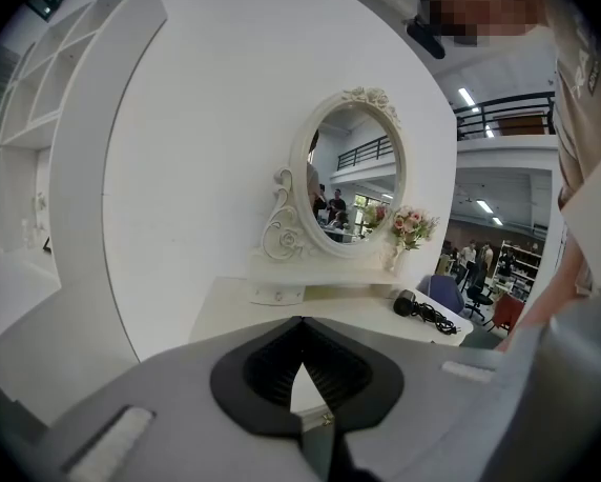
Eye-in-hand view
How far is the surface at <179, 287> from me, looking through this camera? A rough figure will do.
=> 0.52 m
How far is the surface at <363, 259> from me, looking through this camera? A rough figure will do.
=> 0.65 m
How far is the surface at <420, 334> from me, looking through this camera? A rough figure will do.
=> 0.39 m
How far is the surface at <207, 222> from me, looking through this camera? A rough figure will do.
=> 0.50 m
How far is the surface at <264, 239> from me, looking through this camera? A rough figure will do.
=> 0.52 m
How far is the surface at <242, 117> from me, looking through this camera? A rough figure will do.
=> 0.44 m
